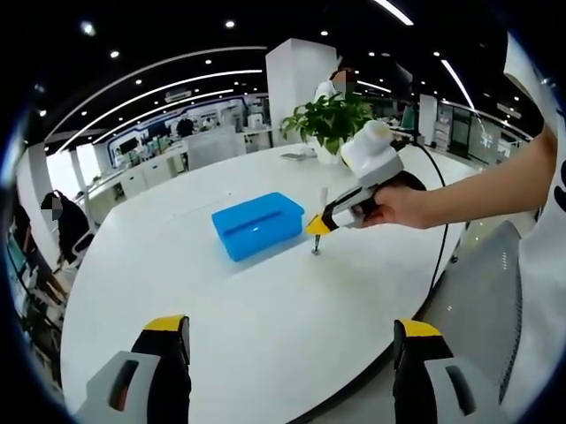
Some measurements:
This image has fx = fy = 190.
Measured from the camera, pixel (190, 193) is 65cm away.
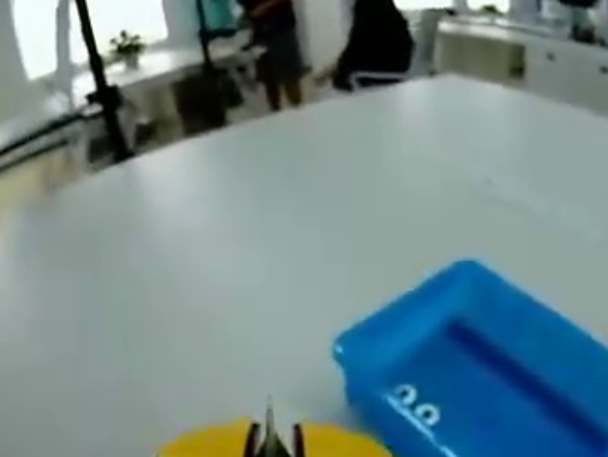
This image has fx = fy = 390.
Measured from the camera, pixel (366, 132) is 65cm away.
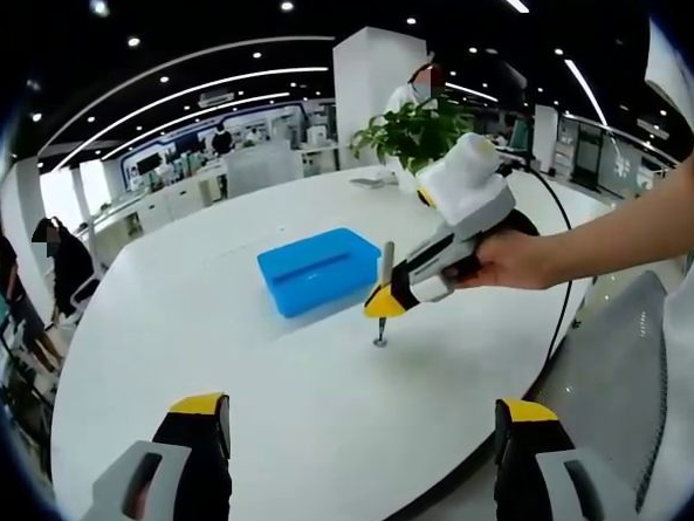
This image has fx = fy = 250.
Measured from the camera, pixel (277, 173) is 179cm away.
